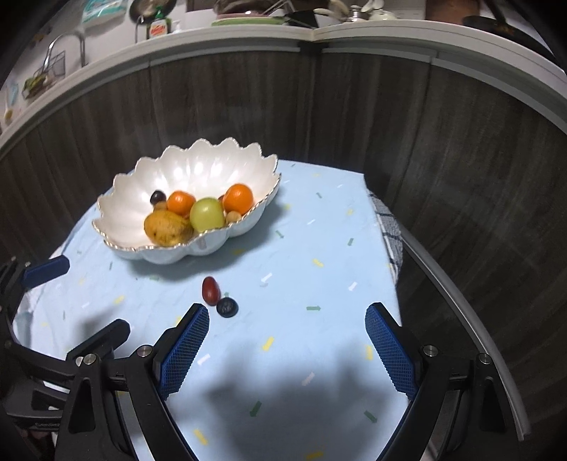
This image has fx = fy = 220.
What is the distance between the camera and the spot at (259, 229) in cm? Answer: 29.5 centimetres
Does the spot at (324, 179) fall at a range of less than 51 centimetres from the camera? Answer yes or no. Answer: yes
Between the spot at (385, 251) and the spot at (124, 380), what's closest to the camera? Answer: the spot at (124, 380)
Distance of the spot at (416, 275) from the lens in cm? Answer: 37.1 centimetres
